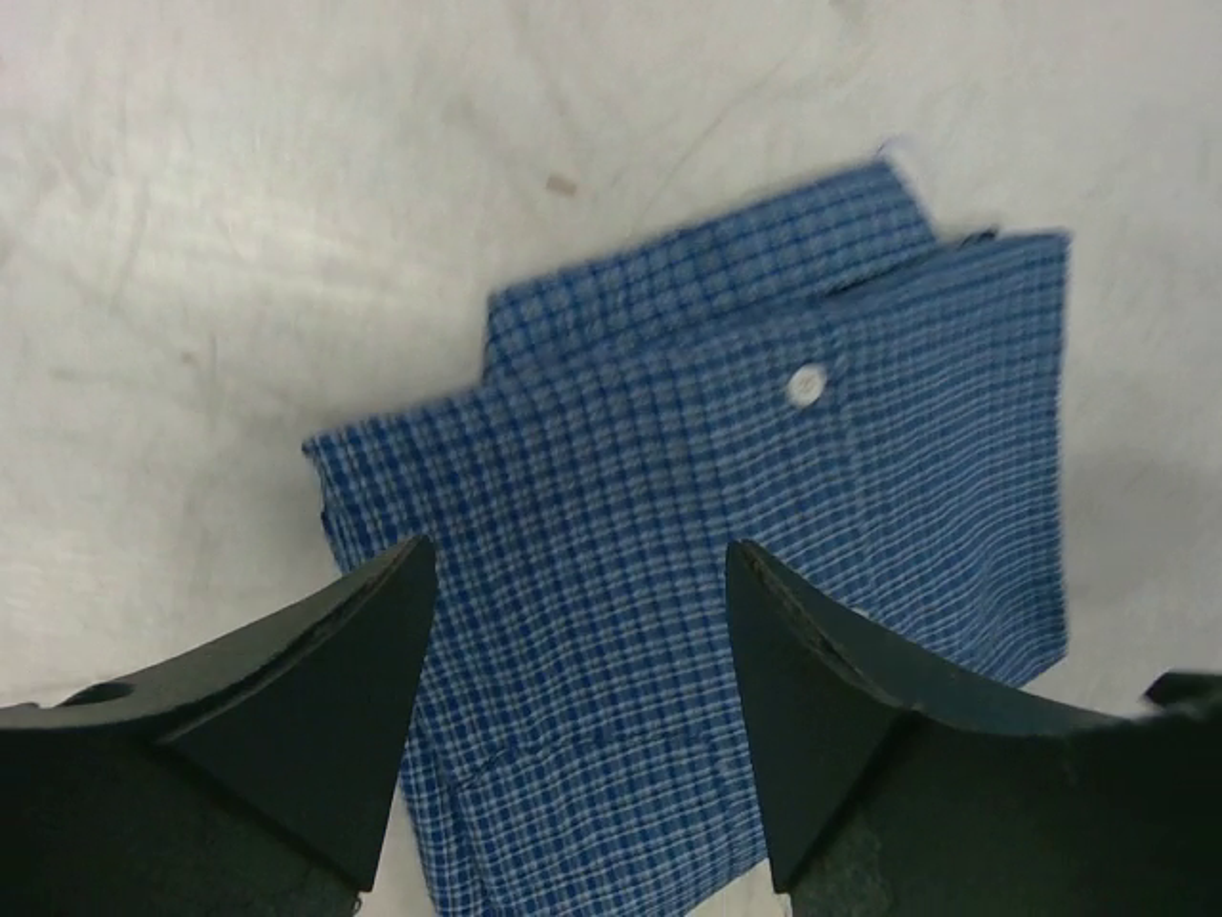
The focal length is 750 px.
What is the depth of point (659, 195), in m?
0.255
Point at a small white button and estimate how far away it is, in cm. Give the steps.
Position in the image: (808, 383)
Endpoints: (790, 402), (823, 368)
Apparent size = sqrt((823 - 790)^2 + (402 - 368)^2) = 47 px
Physical size: about 1.6 cm
Depth = focal length * physical size / apparent size = 750 * 1.6 / 47 = 25.5 cm
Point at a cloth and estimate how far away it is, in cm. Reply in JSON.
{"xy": [634, 434], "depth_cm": 23.1}
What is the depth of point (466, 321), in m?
0.238
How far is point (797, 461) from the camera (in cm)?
24.9
